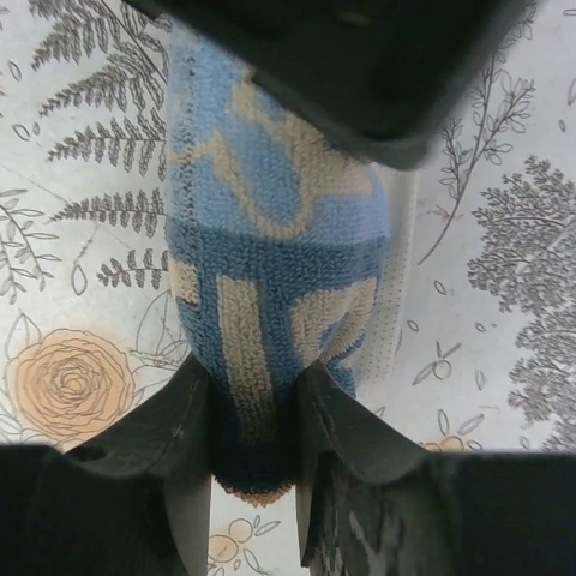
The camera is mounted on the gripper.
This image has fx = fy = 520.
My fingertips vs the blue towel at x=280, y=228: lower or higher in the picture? lower
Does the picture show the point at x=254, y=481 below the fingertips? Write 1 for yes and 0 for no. 1
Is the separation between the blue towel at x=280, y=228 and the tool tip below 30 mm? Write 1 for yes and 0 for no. 0
